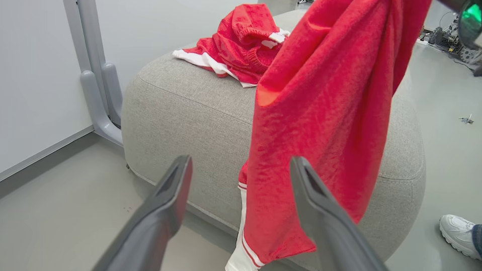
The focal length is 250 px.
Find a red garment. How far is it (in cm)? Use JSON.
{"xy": [328, 84], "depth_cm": 19.2}
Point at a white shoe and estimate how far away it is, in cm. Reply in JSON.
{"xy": [456, 227], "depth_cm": 63.7}
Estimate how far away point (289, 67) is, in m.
0.199
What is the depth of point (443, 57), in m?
2.414
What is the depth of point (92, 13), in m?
0.582
